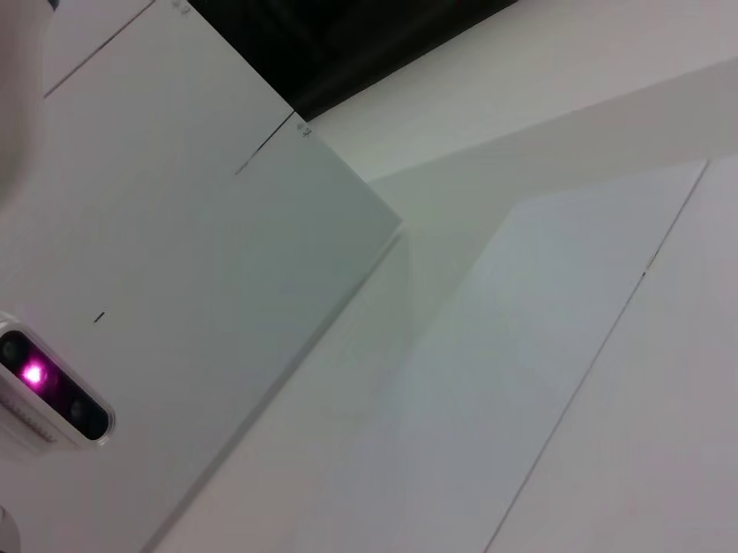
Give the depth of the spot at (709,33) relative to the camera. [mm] Close to 1181 millimetres.
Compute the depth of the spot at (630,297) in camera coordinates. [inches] Around 33.1 inches.
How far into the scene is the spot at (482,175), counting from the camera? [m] About 1.466 metres from the camera.
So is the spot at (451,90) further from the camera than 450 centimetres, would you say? No
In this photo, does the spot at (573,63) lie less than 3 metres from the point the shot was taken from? Yes
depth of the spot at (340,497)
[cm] Somewhere near 97.5 centimetres.
